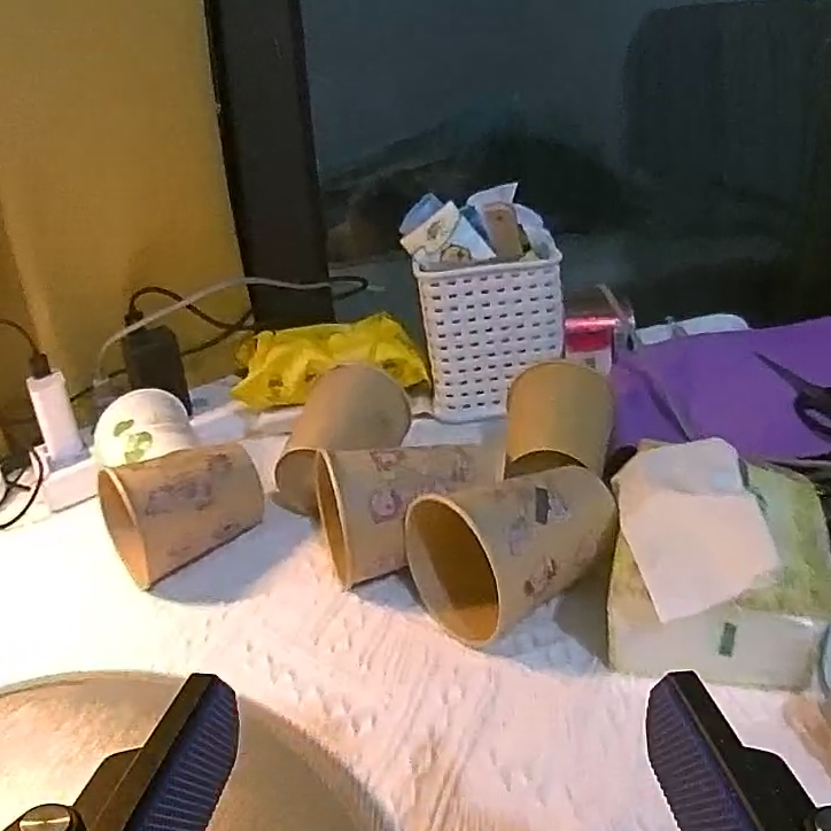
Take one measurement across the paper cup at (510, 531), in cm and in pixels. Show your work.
True size ≈ 5.6 cm
Endpoints: (500, 484), (527, 612)
Size in the image = √((527 − 500)² + (612 − 484)²) = 131 px
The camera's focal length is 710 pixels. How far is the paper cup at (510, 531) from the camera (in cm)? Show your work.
Depth = focal length × true size / size in the image = 710 × 5.6 / 131 = 30.4 cm
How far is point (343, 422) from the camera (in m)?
0.408
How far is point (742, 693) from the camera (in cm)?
27.2
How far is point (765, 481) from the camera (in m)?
0.314
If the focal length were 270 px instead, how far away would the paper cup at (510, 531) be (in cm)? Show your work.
Depth = focal length × true size / size in the image = 270 × 5.6 / 131 = 11.5 cm
